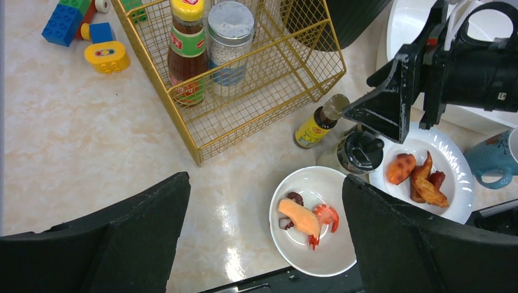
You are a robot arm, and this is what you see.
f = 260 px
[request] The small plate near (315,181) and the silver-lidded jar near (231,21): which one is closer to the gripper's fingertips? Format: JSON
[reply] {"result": "silver-lidded jar"}
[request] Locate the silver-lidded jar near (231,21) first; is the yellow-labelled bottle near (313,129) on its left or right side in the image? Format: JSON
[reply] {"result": "right"}
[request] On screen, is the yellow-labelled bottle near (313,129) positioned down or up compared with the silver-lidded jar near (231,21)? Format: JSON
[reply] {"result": "down"}
